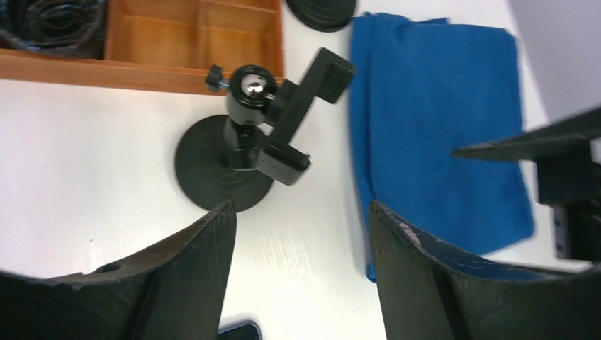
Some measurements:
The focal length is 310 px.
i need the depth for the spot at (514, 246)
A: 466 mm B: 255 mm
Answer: A
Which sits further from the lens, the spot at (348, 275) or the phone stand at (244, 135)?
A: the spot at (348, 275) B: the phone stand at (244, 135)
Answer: A
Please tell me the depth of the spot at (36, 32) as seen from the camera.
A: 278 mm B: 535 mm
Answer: A
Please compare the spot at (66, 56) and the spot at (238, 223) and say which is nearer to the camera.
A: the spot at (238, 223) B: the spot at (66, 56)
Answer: B
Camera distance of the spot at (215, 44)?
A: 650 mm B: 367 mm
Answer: B
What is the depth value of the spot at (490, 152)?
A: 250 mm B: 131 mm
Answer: A
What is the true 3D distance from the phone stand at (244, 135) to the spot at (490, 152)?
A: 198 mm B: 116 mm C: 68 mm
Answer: A
